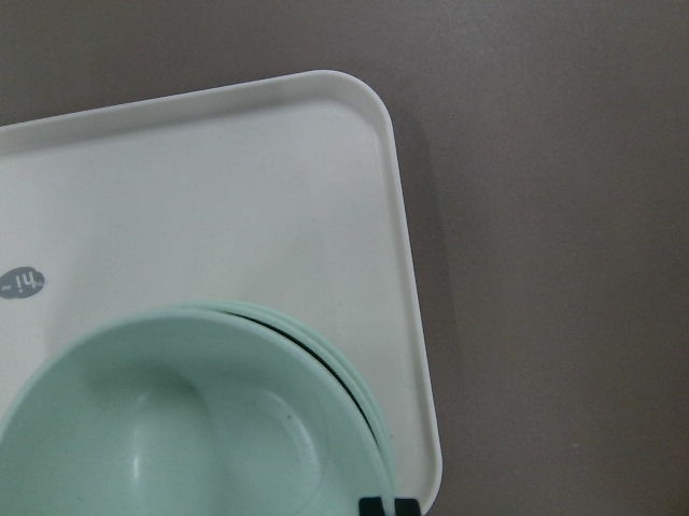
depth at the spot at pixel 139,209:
10.1 inches
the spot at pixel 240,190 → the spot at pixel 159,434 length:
4.7 inches
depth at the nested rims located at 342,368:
9.2 inches
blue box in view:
no
